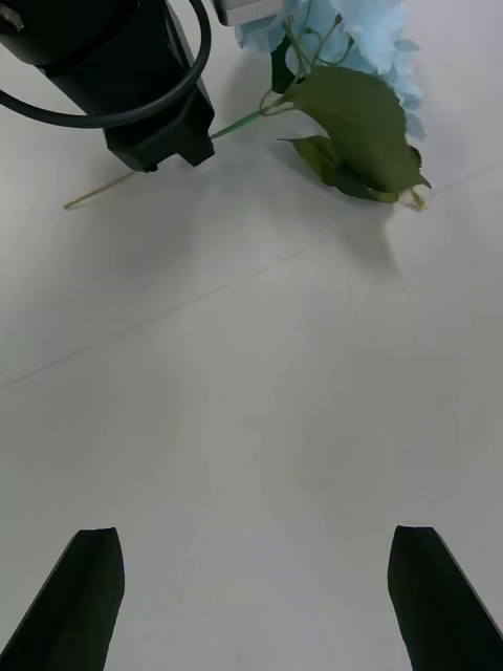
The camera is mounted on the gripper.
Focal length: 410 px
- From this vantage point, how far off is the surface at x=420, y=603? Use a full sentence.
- The range from the camera to the surface at x=420, y=603 is 3.4in.
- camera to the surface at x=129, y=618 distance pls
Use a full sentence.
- The camera depth at the surface at x=129, y=618 is 9.3in.
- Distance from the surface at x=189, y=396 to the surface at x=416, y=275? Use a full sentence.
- The Euclidean distance from the surface at x=416, y=275 to the surface at x=189, y=396 measures 6.8in.
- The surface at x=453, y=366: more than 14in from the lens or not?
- Nope.
